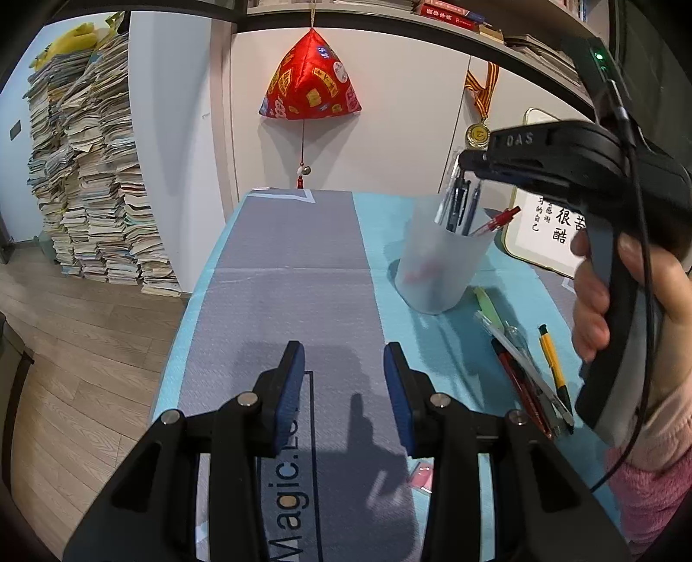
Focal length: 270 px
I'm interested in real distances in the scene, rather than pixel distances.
Q: Any idea how far pixel 427,263 is from pixel 470,336?
A: 0.087 meters.
Q: Between pixel 476,183 and pixel 354,449, how far is it?
A: 0.241 meters.
Q: i need the depth for pixel 426,450
A: 0.067 meters.
Q: what depth is pixel 470,336 at
A: 0.232 meters.
Q: What distance is pixel 435,286 from the camera at?
A: 0.222 meters.
Q: Of the two, pixel 232,300 and pixel 354,449, which one is farther back?
A: Pixel 232,300.
Q: Could you check if pixel 476,183 is closer to the camera than 0.4 meters? (Y/N)
A: Y.
Q: Find out if pixel 427,263 is farther than 0.3 meters from the camera
(Y/N)
A: N.
